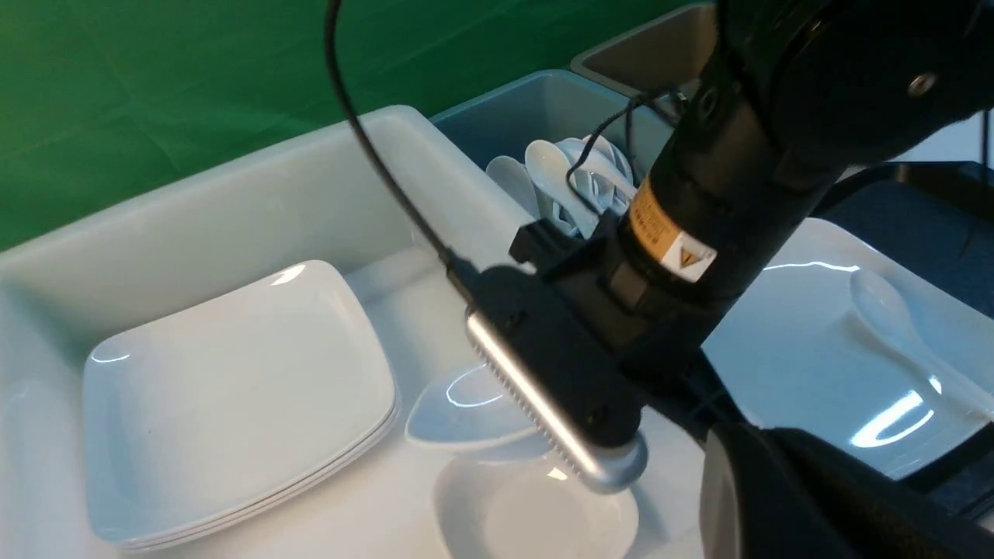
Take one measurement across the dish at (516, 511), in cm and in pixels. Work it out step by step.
Real size ≈ 13.9 cm
Opposite edges: (435, 508), (637, 508)
Size in pixels = 637 − 435 = 202 px
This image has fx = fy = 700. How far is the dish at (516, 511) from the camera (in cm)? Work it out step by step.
Distance from the camera = focal length × real size / size in pixels = 700 × 13.9 / 202 = 48.2 cm
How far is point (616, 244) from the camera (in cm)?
27.5
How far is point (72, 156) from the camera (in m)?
0.622
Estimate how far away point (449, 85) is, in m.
0.785
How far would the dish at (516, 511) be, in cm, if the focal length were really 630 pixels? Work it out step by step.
Distance from the camera = focal length × real size / size in pixels = 630 × 13.9 / 202 = 43.4 cm
